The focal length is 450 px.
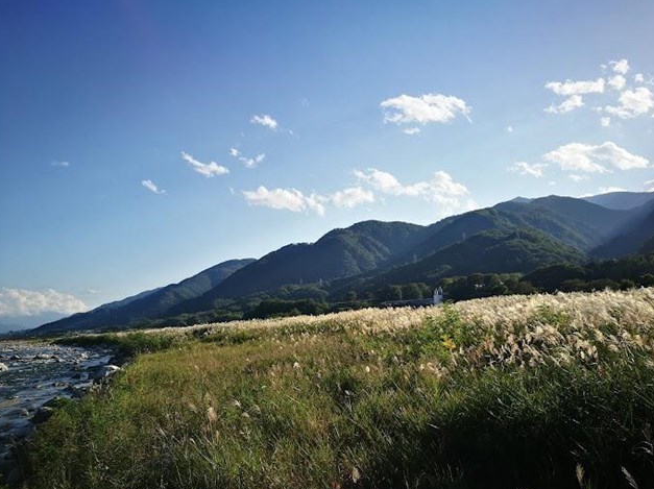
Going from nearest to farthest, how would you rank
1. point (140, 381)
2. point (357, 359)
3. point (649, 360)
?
point (649, 360), point (357, 359), point (140, 381)

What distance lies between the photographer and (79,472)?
5.53 metres

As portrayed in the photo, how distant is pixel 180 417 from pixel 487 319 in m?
6.18

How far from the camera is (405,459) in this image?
3759mm

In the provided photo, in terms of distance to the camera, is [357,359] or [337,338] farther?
[337,338]

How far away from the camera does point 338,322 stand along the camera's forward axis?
59.6 feet

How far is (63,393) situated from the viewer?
1317 centimetres

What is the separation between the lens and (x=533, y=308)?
31.6 ft

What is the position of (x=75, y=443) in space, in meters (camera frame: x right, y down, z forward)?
(-3.74, 2.97, 6.68)

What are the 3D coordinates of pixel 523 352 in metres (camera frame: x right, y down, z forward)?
(2.68, 1.49, 6.15)

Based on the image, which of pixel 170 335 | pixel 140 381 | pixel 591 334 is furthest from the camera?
pixel 170 335

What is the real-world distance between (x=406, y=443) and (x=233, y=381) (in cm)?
578

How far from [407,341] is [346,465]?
710 centimetres

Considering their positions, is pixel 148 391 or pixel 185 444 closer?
pixel 185 444

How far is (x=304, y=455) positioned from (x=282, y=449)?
260mm

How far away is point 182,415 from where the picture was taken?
670cm

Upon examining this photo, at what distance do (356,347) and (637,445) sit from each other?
304 inches

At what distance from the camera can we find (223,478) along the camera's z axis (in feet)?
13.5

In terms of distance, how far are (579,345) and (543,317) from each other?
376 centimetres

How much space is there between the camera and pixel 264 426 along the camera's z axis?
5641mm

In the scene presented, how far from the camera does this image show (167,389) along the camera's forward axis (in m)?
9.45

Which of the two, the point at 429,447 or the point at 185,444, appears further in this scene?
the point at 185,444

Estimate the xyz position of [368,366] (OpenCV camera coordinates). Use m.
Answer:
(0.70, 2.04, 7.50)
